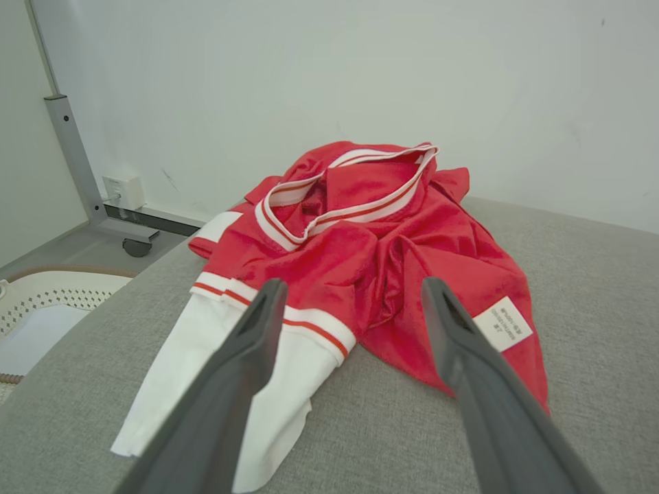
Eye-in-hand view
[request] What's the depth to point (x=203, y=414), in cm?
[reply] 6.2cm
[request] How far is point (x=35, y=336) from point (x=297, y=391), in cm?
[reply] 76.3cm
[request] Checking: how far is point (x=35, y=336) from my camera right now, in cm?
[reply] 67.9cm
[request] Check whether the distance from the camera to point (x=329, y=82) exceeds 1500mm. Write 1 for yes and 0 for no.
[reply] 0
